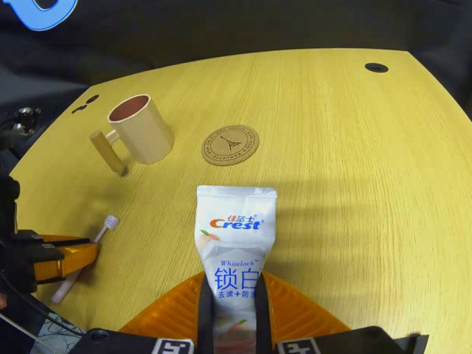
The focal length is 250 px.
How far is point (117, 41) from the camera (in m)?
0.591
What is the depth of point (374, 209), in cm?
23.8
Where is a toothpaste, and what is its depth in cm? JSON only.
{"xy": [234, 246], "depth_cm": 12.8}
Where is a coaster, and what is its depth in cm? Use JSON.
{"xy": [230, 144], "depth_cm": 38.2}
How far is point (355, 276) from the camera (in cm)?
19.3
